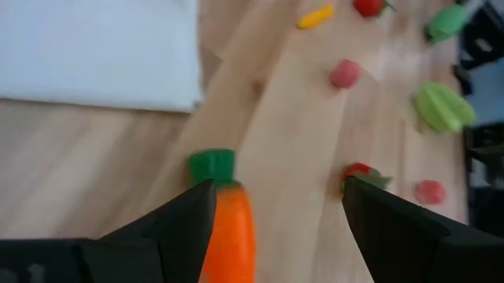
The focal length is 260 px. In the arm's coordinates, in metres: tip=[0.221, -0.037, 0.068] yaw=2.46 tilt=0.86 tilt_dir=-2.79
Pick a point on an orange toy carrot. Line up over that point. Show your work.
Orange toy carrot: pixel (230, 259)
Where the gripper would land: (228, 203)
Offset right in the image: about 0.007 m
Offset up in the image: about -0.032 m
Image right, in the arm's axes = (cos(yaw), sin(yaw)) = (cos(2.46), sin(2.46)) = (-0.777, 0.630)
Image up, in the arm's axes = (-sin(yaw), cos(yaw)) = (-0.630, -0.777)
Move = offset right * image right + offset up * image up = 0.007 * (-0.777, 0.630) + (-0.032) * (-0.630, -0.777) = (0.015, 0.029) m
Goal = tip + move = (0.221, -0.037) + (0.015, 0.029) = (0.236, -0.008) m
Distance to move = sqrt(0.015^2 + 0.029^2) = 0.033 m
Lined up already (within 0.02 m)? 0.033 >= 0.02, so no
